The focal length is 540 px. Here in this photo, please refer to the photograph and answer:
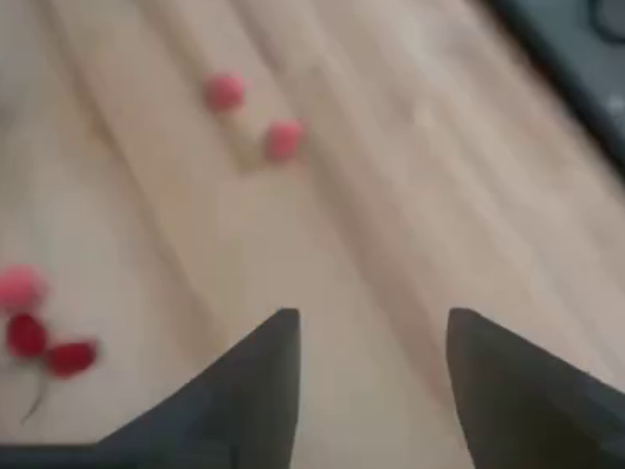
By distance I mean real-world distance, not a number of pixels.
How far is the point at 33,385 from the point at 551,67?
1.653ft

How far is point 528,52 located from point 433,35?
0.324ft

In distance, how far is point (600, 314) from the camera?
0.422 meters

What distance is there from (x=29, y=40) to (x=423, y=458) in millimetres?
412

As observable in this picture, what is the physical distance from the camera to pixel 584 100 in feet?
1.637

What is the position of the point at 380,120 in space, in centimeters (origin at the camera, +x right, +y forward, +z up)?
(5.8, 45.1, 9.6)

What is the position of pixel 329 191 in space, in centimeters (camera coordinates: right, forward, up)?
(1.3, 41.1, 3.3)

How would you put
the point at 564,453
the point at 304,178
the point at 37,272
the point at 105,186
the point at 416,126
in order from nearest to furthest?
the point at 564,453 → the point at 37,272 → the point at 105,186 → the point at 304,178 → the point at 416,126

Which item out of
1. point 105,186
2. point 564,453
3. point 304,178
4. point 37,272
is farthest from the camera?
point 304,178

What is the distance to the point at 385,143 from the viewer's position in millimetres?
442

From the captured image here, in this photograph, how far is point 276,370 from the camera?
0.078m

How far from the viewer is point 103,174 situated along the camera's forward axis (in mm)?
377

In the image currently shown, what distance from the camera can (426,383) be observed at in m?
0.366

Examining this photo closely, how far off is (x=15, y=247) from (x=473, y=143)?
0.360 m

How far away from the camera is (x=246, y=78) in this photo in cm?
43.7

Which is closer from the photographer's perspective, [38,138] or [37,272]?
[37,272]

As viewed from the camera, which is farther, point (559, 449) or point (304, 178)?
point (304, 178)

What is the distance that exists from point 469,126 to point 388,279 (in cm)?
17.2

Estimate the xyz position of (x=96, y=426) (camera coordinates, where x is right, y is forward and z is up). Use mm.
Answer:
(-124, 312, -111)

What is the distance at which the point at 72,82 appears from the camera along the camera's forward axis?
1.317ft

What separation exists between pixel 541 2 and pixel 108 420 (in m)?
2.133

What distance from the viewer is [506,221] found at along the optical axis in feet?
1.435

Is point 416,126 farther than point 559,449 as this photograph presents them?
Yes
